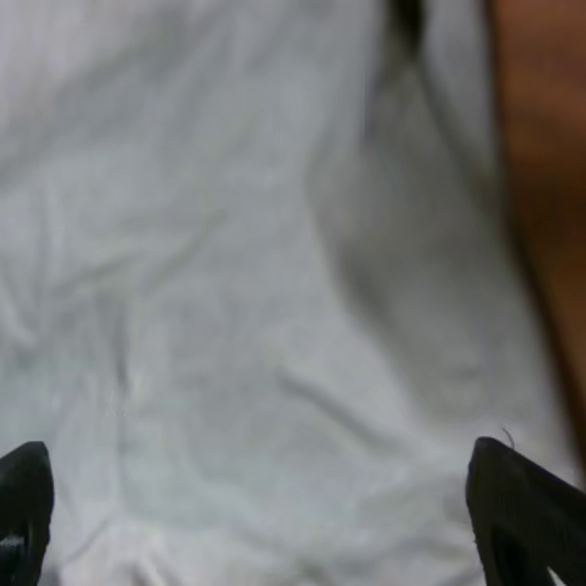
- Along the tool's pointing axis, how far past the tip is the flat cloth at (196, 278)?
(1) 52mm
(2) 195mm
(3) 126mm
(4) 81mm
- (3) 126mm
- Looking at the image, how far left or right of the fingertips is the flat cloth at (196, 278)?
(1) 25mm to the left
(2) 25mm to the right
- (1) 25mm to the left
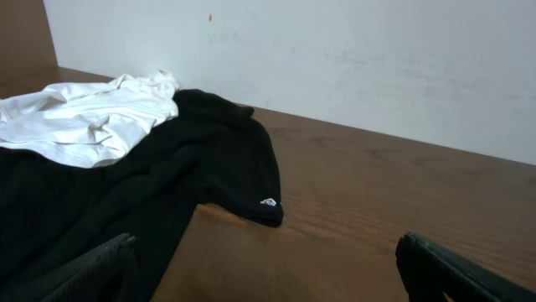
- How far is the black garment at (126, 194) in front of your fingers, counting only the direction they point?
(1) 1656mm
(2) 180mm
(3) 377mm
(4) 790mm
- (2) 180mm
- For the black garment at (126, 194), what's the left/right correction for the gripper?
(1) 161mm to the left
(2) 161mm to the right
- (1) 161mm to the left
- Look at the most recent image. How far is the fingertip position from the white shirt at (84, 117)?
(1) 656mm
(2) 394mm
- (2) 394mm
